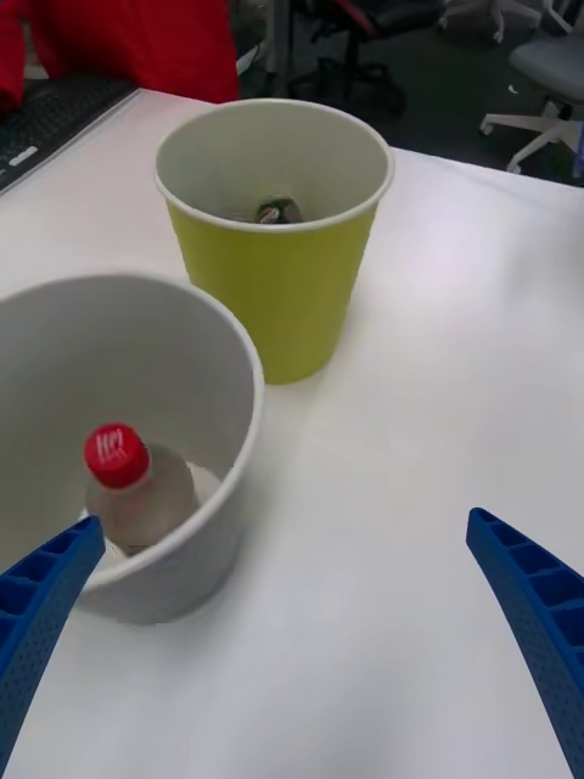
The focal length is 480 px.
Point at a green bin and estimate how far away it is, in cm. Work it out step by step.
Position in the image: (285, 280)
Opposite edges: (165, 201), (360, 265)
Size in the image = sqrt((360 - 165)^2 + (265 - 201)^2) = 205 px
Real size ≈ 18.1 cm
Depth = focal length * real size / size in the image = 480 * 18.1 / 205 = 42.4 cm
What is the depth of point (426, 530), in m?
0.46
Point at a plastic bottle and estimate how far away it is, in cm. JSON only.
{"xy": [132, 488], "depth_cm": 29.6}
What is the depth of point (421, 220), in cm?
72.9
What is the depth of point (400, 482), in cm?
48.4
